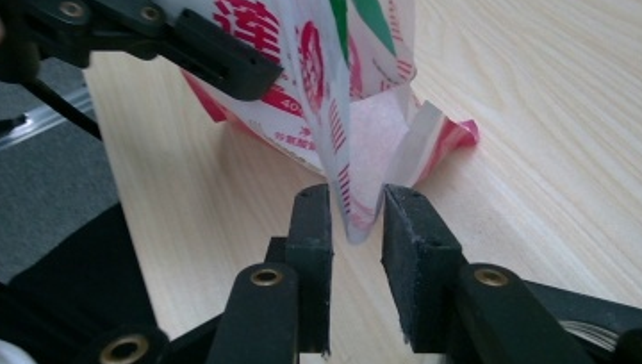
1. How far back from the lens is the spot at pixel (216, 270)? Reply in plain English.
The spot at pixel (216, 270) lies at roughly 8.6 inches from the camera.
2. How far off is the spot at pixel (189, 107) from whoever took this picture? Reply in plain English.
Seen from the camera, the spot at pixel (189, 107) lies at a depth of 11.0 inches.
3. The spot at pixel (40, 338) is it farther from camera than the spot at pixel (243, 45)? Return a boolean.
True
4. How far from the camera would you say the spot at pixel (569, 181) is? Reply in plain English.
The distance between the lens and the spot at pixel (569, 181) is 8.4 inches.
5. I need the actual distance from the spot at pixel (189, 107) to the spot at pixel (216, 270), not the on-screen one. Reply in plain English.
A string stretched from the spot at pixel (189, 107) to the spot at pixel (216, 270) would measure 4.9 inches.
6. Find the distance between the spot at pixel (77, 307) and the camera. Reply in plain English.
From the viewpoint of this photo, the spot at pixel (77, 307) is 12.0 inches away.
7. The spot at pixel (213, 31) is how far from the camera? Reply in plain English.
The distance from the camera to the spot at pixel (213, 31) is 5.4 inches.
